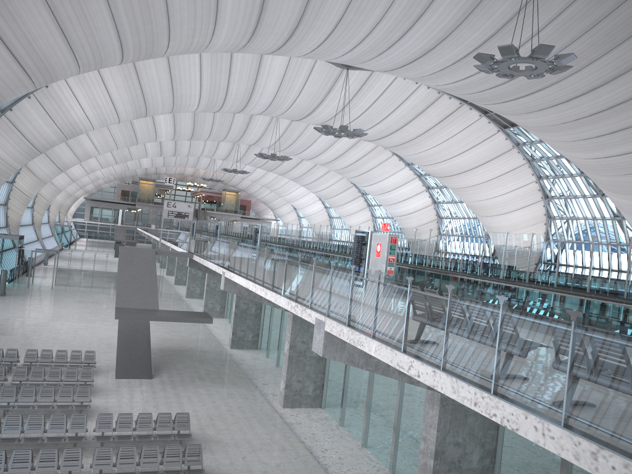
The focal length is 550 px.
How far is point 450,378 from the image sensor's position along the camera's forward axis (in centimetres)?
655

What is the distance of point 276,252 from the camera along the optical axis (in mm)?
13942

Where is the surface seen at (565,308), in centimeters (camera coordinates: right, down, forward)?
(502, 143, 1100)

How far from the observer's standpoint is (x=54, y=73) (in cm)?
2444

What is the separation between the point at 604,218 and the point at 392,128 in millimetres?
19404

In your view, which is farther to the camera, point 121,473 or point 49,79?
point 49,79

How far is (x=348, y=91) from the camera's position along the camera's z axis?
1702 inches

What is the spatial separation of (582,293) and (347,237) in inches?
548

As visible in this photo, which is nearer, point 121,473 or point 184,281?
point 121,473

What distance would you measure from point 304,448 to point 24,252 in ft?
118

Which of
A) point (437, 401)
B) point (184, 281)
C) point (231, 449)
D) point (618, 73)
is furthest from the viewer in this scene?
point (184, 281)

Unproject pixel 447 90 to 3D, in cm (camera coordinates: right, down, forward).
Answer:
(864, -961, 3590)

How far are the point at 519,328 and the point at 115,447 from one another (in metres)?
13.5

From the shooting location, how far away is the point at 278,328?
27.7 m

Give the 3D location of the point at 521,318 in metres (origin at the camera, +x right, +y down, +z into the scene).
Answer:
(2.08, 0.83, 5.52)

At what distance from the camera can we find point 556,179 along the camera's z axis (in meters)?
47.9

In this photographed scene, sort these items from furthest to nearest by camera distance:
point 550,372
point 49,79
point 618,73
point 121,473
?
point 618,73 > point 49,79 > point 121,473 > point 550,372

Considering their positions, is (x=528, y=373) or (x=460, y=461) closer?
(x=528, y=373)

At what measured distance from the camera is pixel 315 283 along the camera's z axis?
11.1 meters

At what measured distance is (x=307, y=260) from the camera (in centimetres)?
1170

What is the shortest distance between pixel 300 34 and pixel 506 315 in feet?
79.7

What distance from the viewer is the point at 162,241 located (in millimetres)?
45376

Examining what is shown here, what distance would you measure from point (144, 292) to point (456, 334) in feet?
61.9
